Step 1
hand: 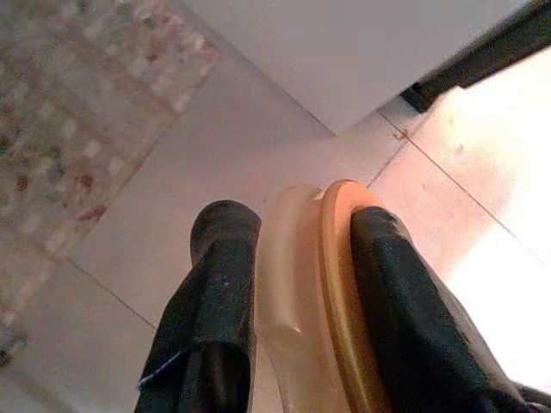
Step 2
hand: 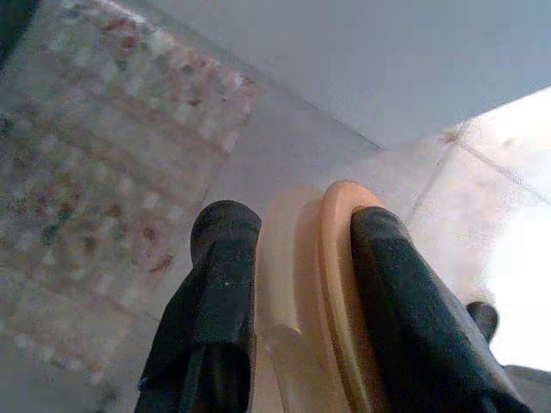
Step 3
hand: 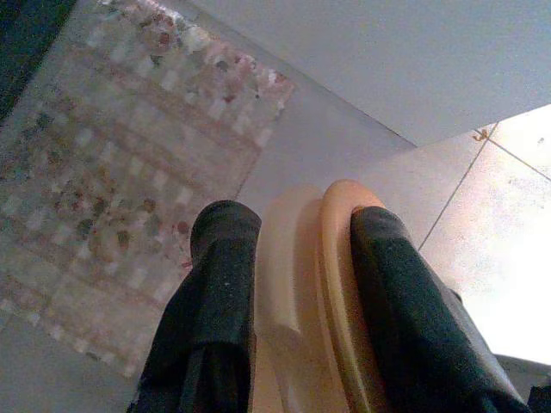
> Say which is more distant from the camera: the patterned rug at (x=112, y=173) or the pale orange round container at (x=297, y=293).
The patterned rug
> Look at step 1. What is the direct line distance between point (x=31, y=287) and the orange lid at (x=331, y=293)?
Roughly 76.0 cm
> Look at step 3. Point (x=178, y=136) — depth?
Roughly 65.9 cm
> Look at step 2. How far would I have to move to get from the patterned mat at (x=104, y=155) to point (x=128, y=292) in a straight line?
Roughly 26.5 cm
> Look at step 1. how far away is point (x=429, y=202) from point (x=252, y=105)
Roughly 39.8 cm
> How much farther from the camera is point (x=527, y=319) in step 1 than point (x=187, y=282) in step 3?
65.4 cm
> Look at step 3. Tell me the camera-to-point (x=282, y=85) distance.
Roughly 66.2 cm
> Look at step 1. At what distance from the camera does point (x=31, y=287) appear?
Roughly 64.5 cm
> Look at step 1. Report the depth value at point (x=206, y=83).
Roughly 65.8 cm
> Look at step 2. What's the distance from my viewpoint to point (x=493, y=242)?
Roughly 68.6 cm
